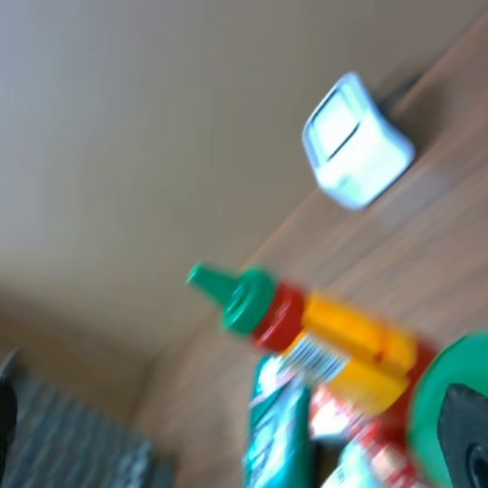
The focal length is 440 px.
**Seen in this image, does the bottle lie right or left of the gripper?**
right

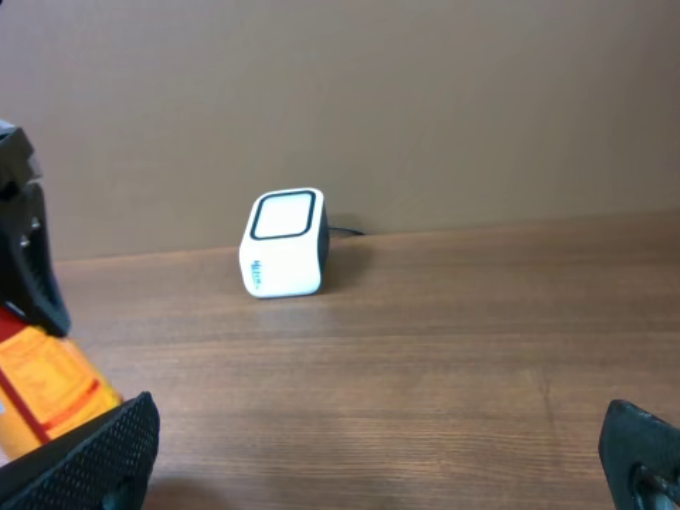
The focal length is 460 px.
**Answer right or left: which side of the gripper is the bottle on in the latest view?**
left

